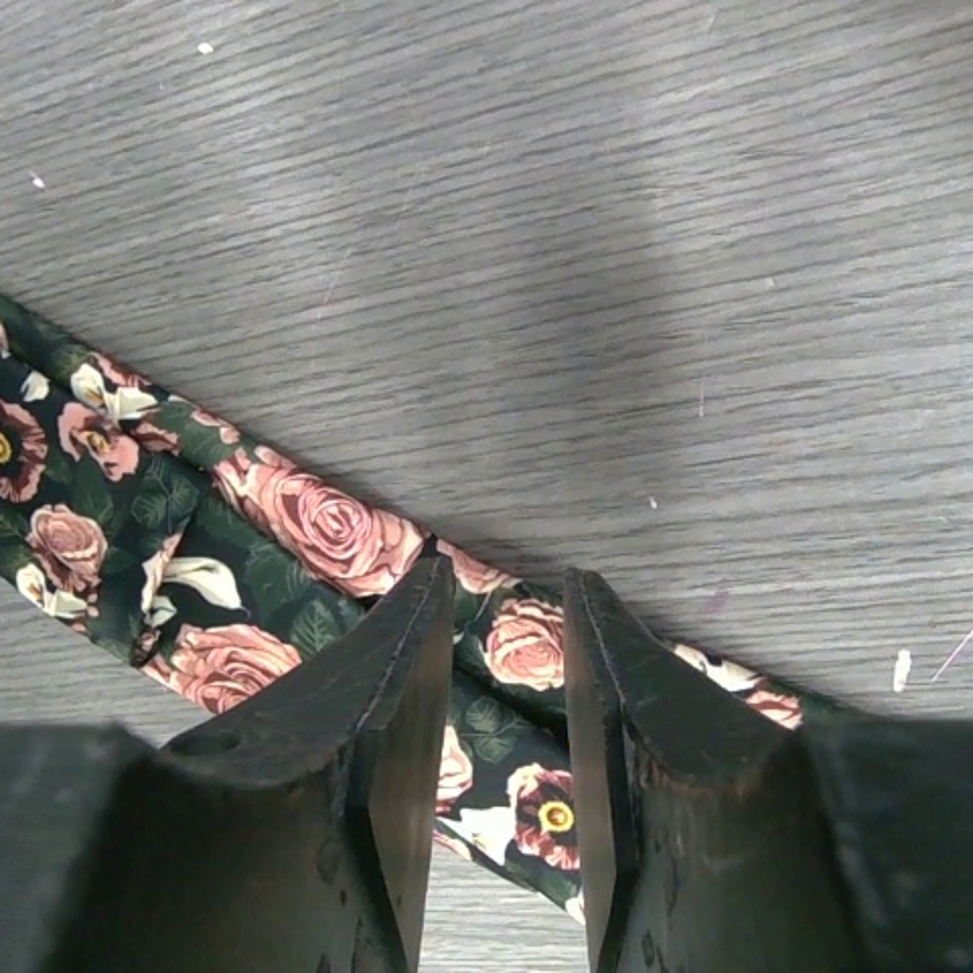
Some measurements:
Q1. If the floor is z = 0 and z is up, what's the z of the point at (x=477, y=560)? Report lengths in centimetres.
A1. 0.0 cm

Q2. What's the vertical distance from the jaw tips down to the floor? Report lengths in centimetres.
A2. 2.0 cm

